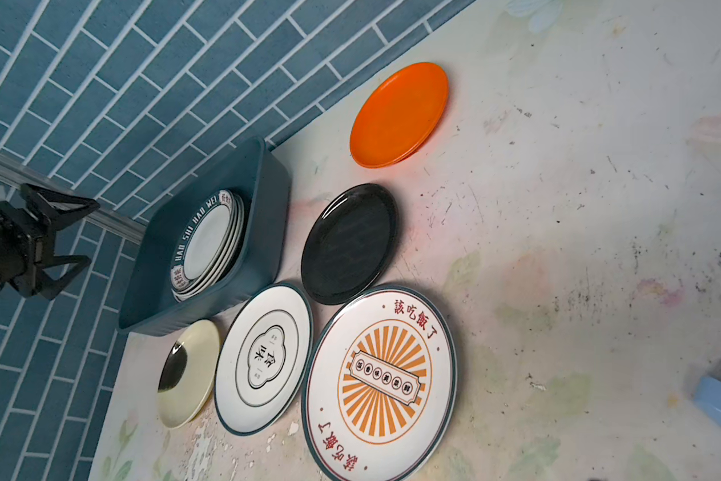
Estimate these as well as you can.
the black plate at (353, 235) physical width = 14.9 cm
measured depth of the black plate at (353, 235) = 48.1 cm
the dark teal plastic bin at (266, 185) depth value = 55.7 cm
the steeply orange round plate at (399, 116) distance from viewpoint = 52.3 cm
